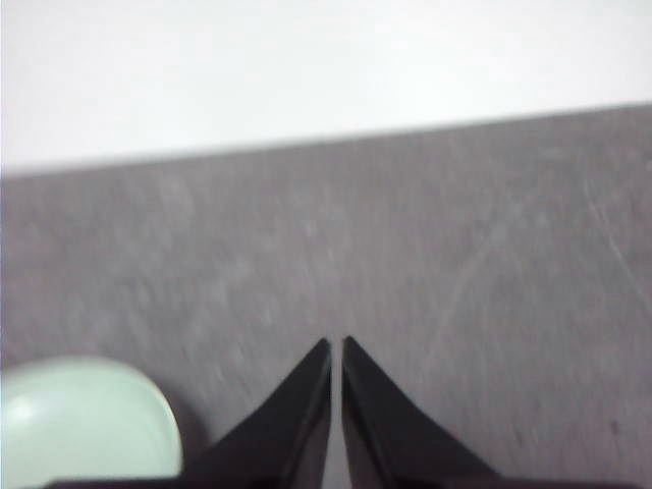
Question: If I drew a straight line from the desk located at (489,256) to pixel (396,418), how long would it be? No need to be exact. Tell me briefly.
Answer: ~14 inches

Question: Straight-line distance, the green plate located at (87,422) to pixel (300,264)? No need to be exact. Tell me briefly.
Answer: roughly 8 inches

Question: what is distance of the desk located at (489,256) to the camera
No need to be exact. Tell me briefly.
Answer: Roughly 16 inches from the viewpoint.

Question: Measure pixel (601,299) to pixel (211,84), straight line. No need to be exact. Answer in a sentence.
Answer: The distance is about 22 inches.

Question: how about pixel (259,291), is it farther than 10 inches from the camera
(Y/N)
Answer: Y

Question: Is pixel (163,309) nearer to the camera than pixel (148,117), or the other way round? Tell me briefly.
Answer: pixel (163,309)

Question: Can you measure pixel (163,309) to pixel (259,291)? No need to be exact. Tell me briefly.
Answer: Roughly 3 inches.

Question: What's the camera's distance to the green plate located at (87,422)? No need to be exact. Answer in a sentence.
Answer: The camera is 12 inches from the green plate located at (87,422).

